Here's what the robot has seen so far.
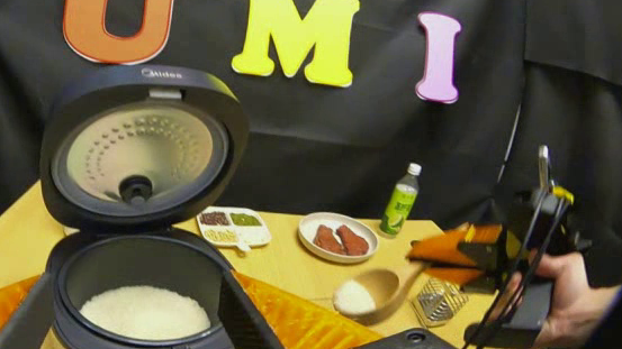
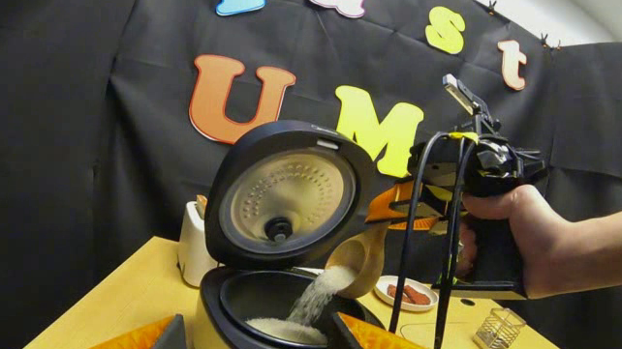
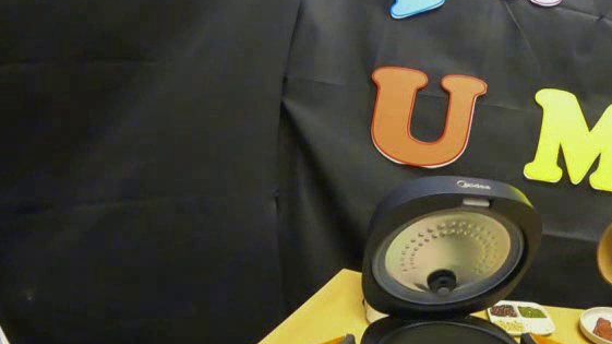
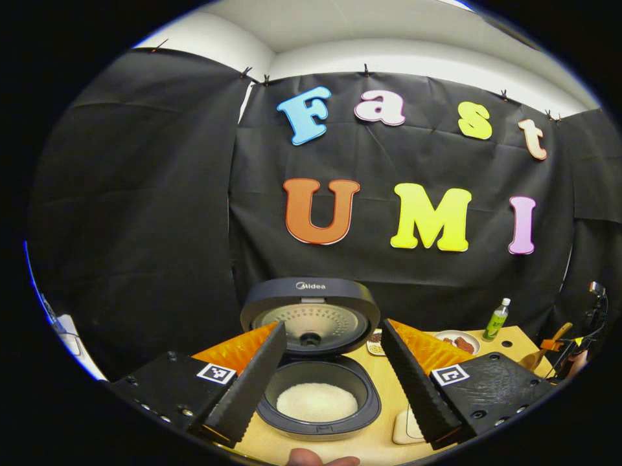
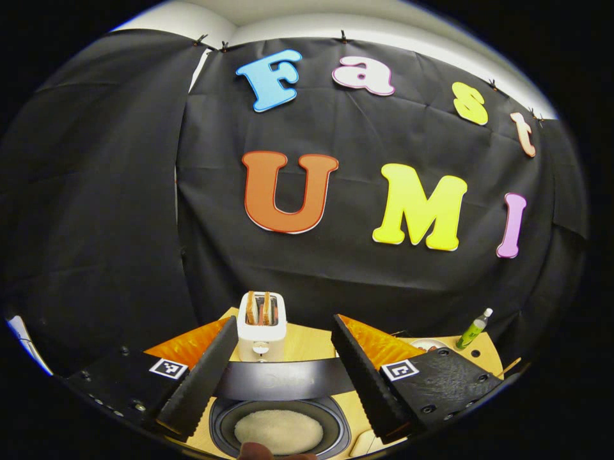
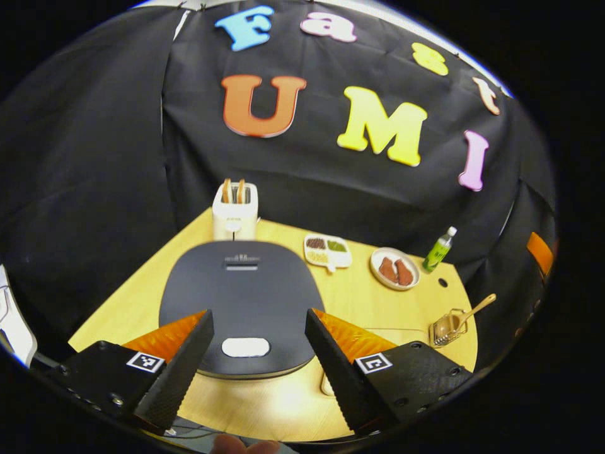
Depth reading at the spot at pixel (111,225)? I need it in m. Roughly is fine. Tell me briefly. Close to 0.52 m.
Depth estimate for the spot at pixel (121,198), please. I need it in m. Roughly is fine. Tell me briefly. The camera is 0.53 m from the spot at pixel (121,198).
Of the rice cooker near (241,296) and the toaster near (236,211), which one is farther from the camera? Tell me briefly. The toaster sits farther back.
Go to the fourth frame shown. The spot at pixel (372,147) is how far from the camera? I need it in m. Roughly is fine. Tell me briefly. That's 0.71 m.
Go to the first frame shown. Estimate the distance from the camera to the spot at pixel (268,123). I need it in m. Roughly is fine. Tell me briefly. It's 0.89 m away.
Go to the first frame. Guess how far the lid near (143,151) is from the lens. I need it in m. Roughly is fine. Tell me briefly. About 0.32 m.
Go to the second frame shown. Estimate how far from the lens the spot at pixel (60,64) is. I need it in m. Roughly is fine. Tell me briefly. 0.54 m.
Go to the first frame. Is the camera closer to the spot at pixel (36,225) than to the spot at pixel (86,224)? nope
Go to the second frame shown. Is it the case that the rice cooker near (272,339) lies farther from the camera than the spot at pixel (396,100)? nope
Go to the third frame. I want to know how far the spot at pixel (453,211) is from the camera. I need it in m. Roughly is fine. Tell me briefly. The spot at pixel (453,211) sits about 0.32 m away.
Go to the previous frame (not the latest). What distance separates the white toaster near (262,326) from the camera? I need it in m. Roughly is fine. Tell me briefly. 0.41 m.
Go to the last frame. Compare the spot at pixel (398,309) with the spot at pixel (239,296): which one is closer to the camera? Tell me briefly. the spot at pixel (239,296)
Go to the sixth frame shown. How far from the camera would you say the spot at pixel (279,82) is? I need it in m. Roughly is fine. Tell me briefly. 0.50 m from the camera.
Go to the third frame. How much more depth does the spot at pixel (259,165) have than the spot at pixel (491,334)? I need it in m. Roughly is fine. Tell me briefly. By about 0.59 m.
